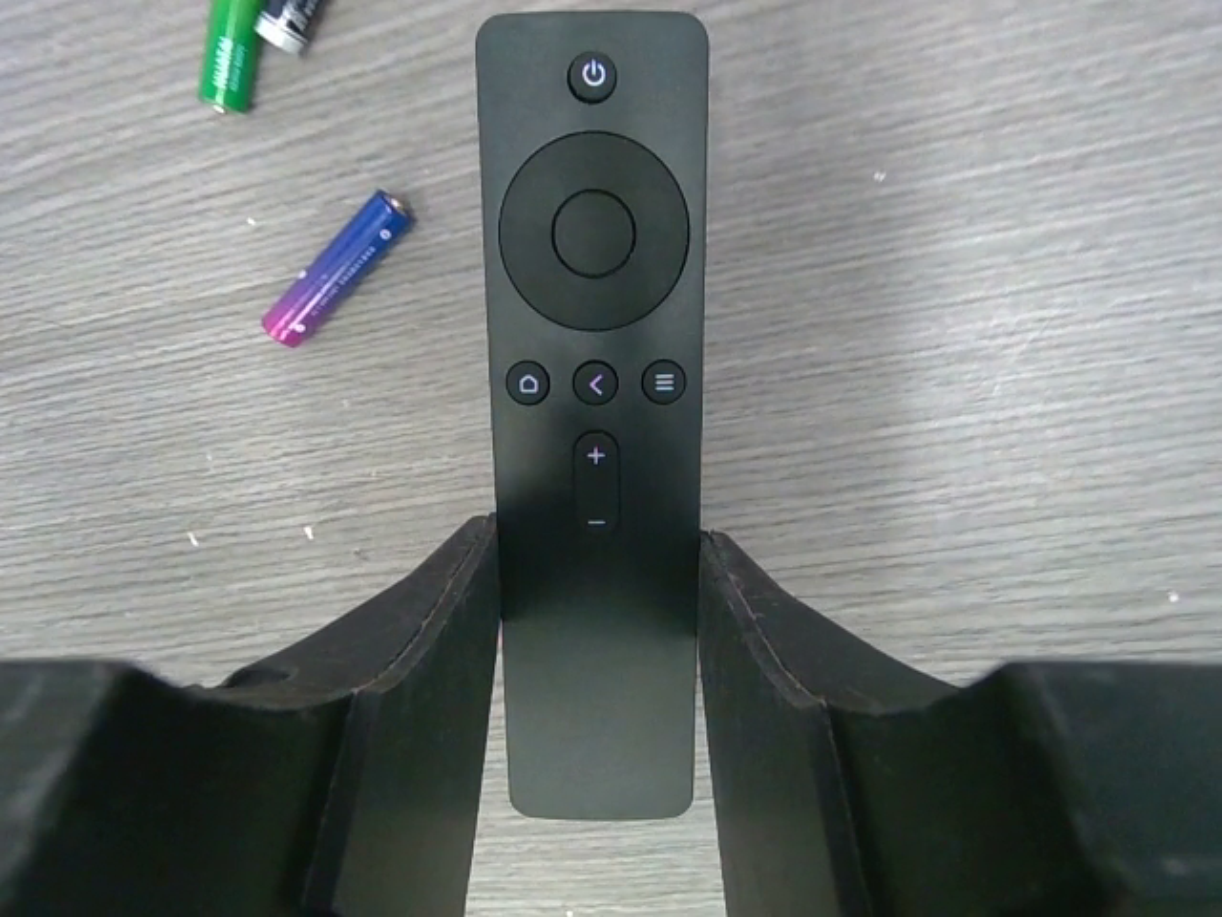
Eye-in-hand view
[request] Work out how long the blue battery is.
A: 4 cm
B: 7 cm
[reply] A
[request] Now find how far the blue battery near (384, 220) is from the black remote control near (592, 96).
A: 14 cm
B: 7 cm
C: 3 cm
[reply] B
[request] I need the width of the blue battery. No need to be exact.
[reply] 1 cm
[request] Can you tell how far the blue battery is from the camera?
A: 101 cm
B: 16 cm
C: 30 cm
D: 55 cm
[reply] B
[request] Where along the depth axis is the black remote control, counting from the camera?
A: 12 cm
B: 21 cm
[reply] A
